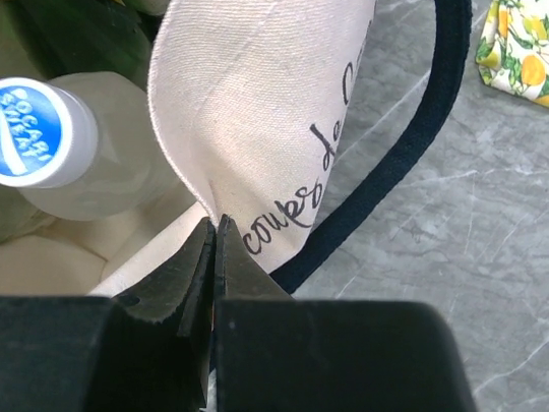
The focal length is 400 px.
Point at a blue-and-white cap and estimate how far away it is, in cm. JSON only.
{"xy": [27, 131], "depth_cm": 10.7}
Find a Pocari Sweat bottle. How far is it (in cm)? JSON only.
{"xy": [71, 139], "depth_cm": 10.8}
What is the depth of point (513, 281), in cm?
32.6
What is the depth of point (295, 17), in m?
0.121
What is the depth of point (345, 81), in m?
0.145
